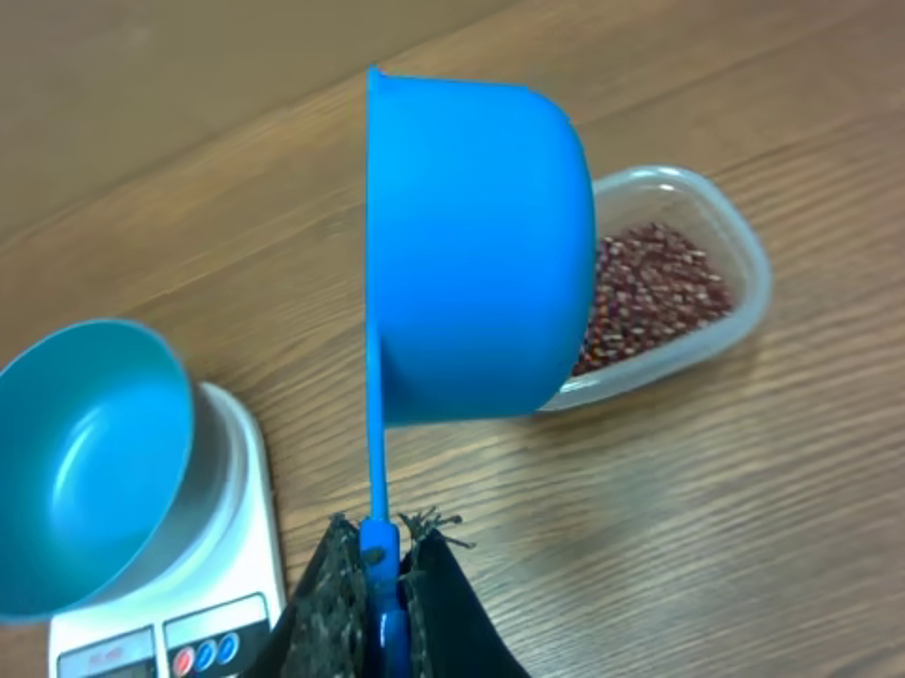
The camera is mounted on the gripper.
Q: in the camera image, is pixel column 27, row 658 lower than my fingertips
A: yes
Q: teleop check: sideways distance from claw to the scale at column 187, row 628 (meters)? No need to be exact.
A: left: 0.13 meters
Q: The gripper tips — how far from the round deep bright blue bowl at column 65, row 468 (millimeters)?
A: 386 millimeters
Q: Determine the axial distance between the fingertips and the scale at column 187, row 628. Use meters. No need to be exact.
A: 0.18 meters
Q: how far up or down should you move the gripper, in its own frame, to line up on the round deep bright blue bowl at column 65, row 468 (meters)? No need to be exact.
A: down: 0.18 meters
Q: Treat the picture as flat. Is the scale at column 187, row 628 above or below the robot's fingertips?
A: below
